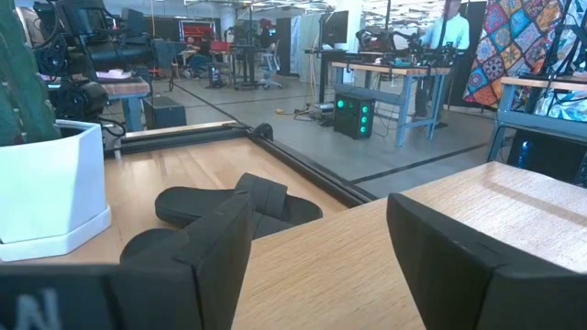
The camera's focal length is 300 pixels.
What is the direct line distance between the black rail near (303,170) and the spot at pixel (274,16)? Report lengths in feet. Number only.
=> 16.3
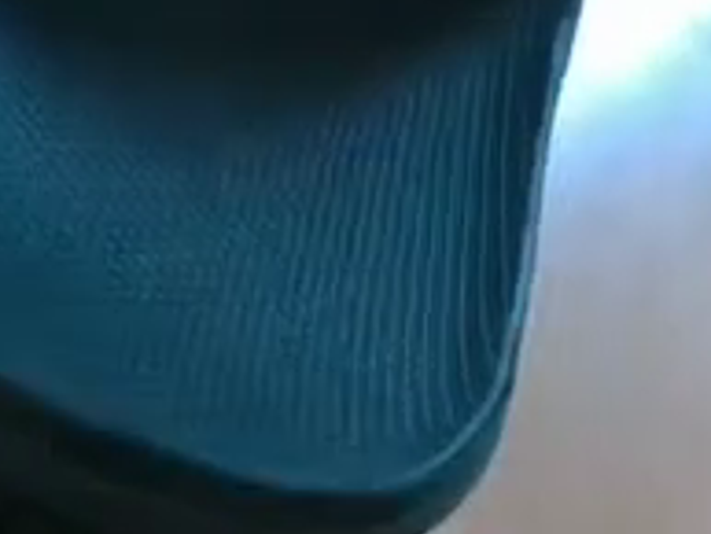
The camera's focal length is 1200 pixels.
What is the direct line distance between the black slide near (178,241) and the spot at pixel (252,38)? Report lengths in feet. Number only.
=> 0.1
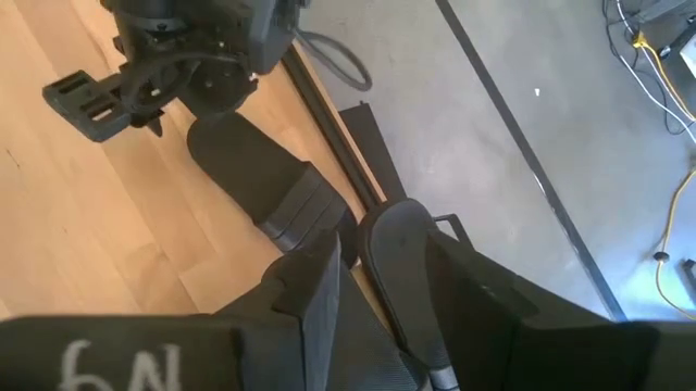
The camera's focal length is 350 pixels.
What is the direct line distance between the spot at pixel (24,134) and the black slide near (273,179)? Report lengths in feet. Number only.
=> 0.9
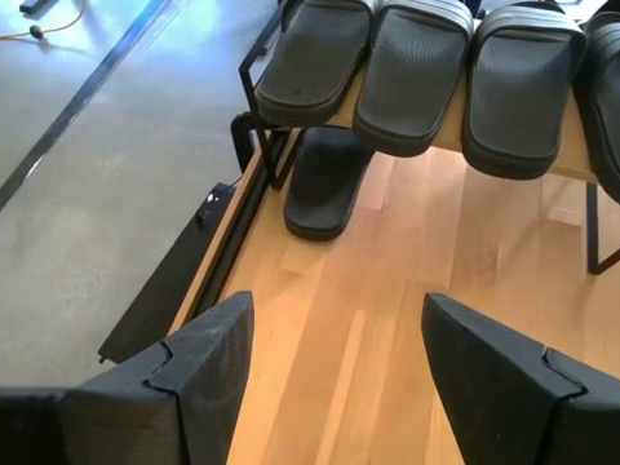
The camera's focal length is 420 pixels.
What is the direct line distance between the shelf near (594,206) and the spot at pixel (48,332)? Report lengths in feet. Number only.
=> 4.8
